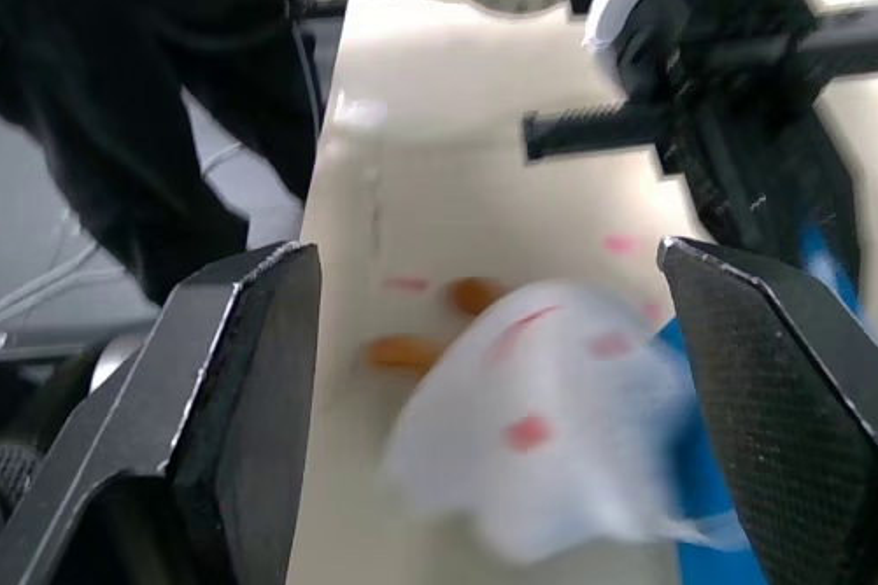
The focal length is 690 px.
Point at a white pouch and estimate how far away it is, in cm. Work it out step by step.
Position in the image: (542, 429)
Endpoints: (547, 282), (567, 549)
Span in pixels = √((567 - 547)² + (549 - 282)²) = 268 px
True span ≈ 7.4 cm
Distance = focal length · true span / span in pixels = 690 · 7.4 / 268 = 19.1 cm
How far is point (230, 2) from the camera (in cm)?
28.1
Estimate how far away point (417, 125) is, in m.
0.314
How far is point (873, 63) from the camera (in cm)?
17.9
